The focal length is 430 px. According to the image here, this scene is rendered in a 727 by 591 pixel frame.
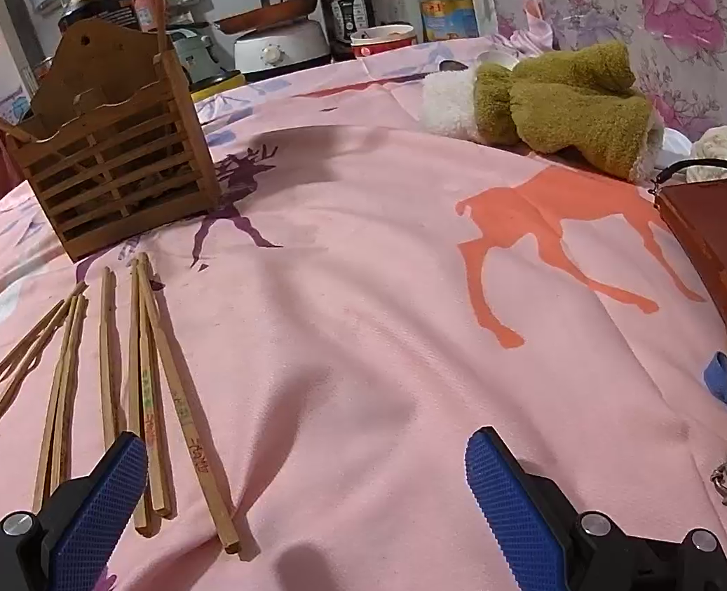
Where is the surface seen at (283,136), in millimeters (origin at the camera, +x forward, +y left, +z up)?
(405, 76, 160)

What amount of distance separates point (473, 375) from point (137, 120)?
0.924 feet

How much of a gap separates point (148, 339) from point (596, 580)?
0.729 ft

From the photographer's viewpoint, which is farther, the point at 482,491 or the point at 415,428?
the point at 415,428

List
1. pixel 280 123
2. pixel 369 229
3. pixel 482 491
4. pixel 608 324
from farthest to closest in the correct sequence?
pixel 280 123
pixel 369 229
pixel 608 324
pixel 482 491

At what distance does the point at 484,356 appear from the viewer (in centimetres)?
16.6

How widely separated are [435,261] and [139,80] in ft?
0.917

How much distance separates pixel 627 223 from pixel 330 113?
13.90 inches

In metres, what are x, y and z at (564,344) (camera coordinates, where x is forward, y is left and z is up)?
(0.162, -0.083, -0.019)

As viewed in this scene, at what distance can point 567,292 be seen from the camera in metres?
0.183

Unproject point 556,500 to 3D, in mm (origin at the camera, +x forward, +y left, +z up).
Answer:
(78, -43, -42)

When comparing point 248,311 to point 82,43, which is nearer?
point 248,311

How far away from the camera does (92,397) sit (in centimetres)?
18.5

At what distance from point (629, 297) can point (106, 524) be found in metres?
0.213

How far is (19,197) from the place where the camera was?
58.1 cm

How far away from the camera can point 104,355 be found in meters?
0.204

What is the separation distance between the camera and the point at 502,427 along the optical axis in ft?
0.459

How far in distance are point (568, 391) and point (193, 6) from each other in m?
2.576

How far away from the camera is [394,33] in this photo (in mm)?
700

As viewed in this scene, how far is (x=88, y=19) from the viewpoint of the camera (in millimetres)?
251

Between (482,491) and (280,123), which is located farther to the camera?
(280,123)

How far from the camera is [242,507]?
13.3 centimetres

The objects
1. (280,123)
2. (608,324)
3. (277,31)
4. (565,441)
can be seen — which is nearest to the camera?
(565,441)
